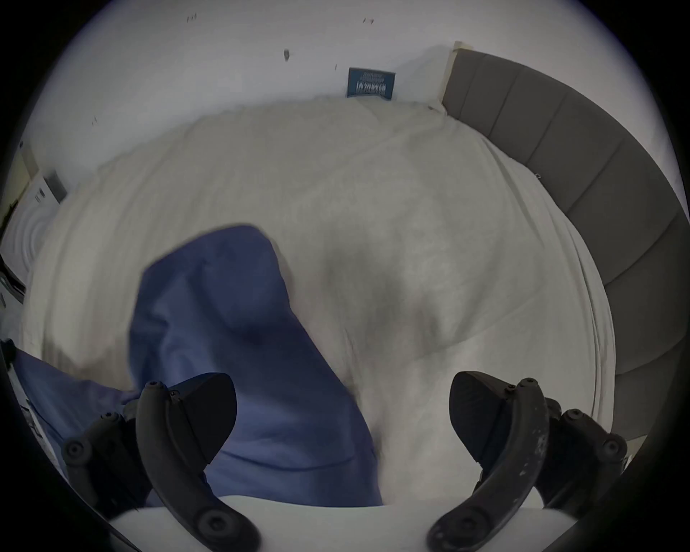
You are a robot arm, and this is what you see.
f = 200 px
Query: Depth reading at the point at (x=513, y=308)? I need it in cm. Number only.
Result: 16.3
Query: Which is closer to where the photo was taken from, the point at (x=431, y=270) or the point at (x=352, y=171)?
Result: point at (x=431, y=270)
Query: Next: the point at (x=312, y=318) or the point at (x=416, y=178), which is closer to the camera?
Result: point at (x=312, y=318)
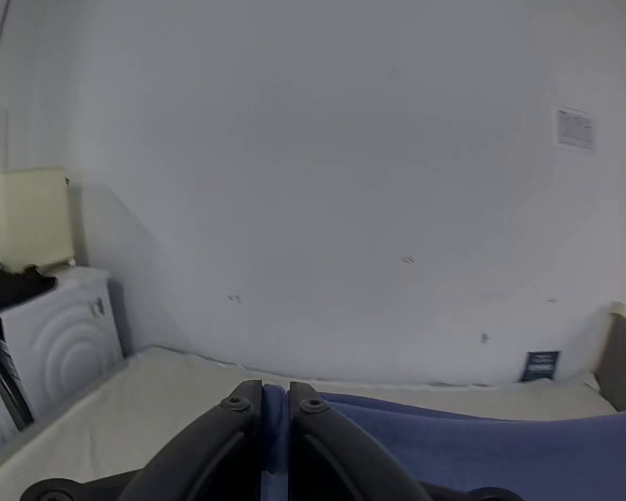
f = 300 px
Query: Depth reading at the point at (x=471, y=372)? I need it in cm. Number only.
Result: 103.7
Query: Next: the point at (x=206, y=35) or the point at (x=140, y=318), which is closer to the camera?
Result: point at (x=206, y=35)
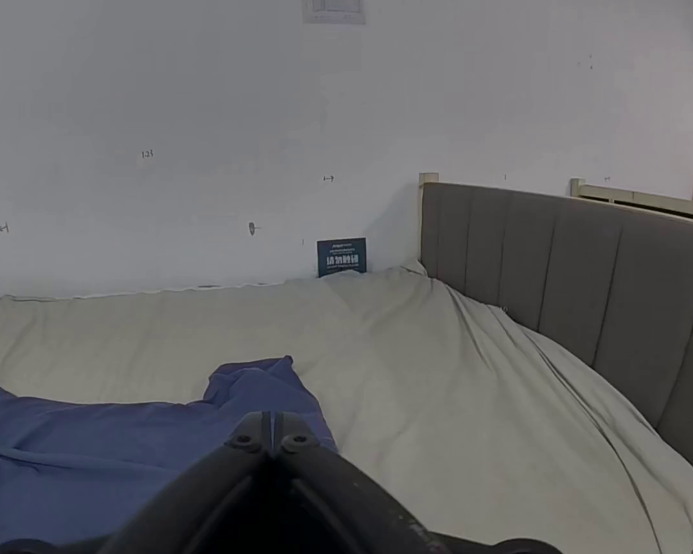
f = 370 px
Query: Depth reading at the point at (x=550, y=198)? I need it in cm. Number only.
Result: 63.6
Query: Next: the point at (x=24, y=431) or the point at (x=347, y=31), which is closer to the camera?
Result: point at (x=24, y=431)
